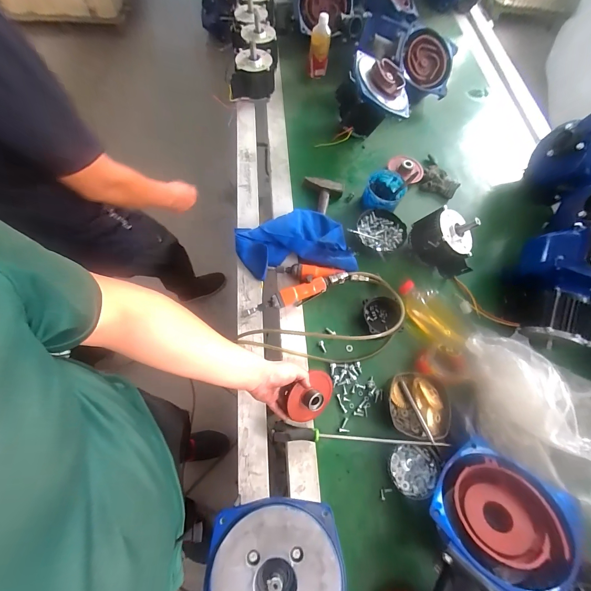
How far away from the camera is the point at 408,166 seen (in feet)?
3.122

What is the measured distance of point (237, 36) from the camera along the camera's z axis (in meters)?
1.076

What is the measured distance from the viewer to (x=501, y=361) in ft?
2.085

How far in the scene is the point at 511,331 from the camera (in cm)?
75.5

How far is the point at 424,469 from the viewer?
0.640 m

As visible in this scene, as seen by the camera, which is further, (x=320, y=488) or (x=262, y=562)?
(x=320, y=488)

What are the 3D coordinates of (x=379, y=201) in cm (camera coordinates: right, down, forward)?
(23.3, -26.1, 82.2)

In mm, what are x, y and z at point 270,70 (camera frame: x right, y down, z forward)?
(-85, -766, 1008)

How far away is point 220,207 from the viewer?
5.358 ft

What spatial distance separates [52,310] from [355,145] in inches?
39.68

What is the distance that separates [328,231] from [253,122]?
1.706 ft

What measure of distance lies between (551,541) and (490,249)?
743 mm

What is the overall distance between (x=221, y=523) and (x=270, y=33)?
4.714 feet

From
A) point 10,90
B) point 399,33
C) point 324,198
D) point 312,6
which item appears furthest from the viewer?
point 312,6

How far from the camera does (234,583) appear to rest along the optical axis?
0.429 meters

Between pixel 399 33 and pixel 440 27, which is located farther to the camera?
pixel 440 27

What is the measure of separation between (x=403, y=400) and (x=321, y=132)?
0.875 metres

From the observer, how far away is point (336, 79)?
1.068m

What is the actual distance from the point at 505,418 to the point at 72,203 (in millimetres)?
1014

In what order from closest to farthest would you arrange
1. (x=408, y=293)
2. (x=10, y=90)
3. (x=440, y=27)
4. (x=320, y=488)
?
(x=10, y=90), (x=320, y=488), (x=408, y=293), (x=440, y=27)

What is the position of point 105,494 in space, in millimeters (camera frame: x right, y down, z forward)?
(-176, 185, 278)

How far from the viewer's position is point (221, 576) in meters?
0.432

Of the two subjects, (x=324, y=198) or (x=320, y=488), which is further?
(x=324, y=198)
